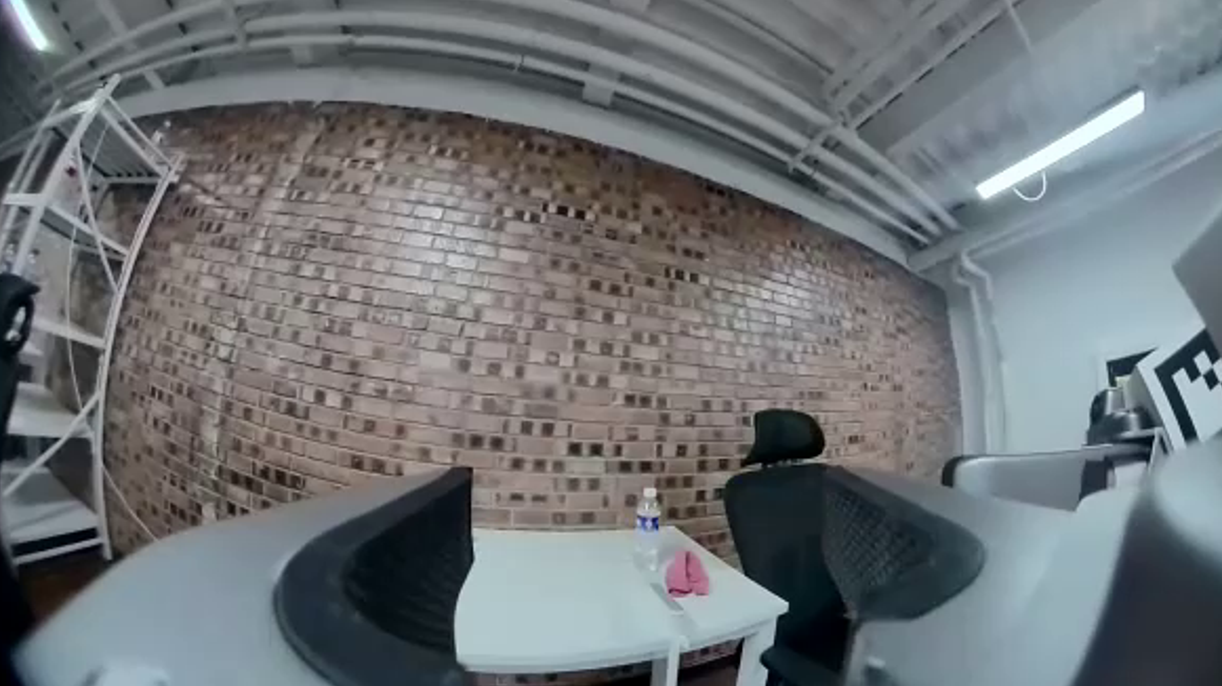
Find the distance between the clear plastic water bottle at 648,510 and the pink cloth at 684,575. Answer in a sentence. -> The 3D distance between the clear plastic water bottle at 648,510 and the pink cloth at 684,575 comes to 7.2 inches.
